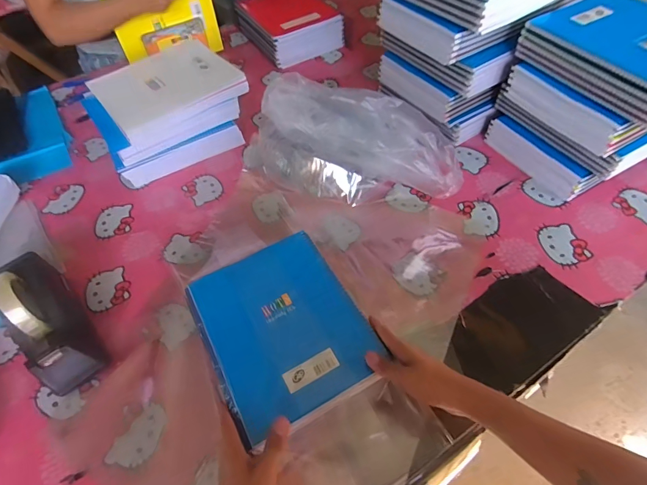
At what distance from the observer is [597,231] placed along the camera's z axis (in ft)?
2.183

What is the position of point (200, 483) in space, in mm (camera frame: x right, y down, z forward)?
(-154, 301, 469)

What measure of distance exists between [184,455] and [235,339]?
158 mm

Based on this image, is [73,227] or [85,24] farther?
[85,24]

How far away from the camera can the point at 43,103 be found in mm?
977

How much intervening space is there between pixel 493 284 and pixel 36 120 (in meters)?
1.109

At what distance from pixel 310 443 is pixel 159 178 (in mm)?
600

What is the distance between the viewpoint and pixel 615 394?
1401 millimetres

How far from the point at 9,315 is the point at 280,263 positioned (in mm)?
367

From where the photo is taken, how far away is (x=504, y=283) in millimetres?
615

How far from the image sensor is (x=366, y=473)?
46.8 cm

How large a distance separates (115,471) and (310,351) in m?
0.290

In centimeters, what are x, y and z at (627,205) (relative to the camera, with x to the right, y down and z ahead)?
(55.9, -6.8, 70.3)

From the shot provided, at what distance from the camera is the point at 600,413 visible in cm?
135.6

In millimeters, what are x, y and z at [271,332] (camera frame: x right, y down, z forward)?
(-72, 124, 519)

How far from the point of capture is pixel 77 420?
51.8 cm

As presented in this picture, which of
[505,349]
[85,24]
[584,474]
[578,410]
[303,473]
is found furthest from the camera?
[578,410]

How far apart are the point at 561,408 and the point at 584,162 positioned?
3.421 feet

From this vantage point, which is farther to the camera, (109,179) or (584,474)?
(109,179)

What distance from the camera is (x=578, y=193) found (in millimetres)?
688

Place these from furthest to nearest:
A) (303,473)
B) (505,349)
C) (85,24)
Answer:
1. (85,24)
2. (505,349)
3. (303,473)

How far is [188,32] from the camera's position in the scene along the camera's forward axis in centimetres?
100.0

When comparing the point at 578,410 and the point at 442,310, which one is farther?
the point at 578,410
